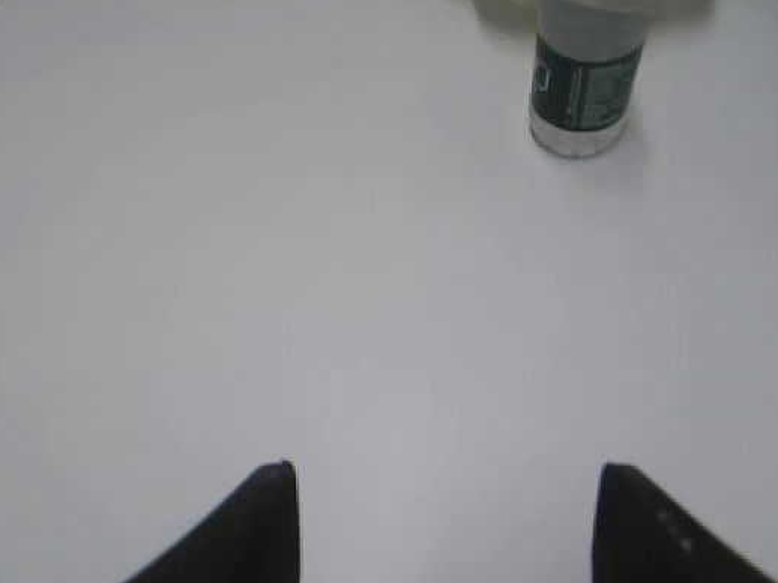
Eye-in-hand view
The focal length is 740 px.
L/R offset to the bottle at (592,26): 0.078m right
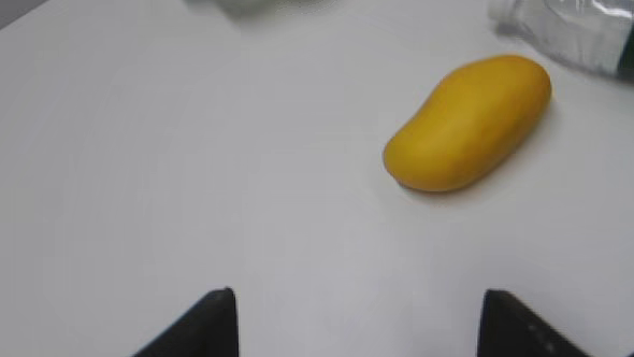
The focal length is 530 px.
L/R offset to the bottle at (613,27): 0.166m right
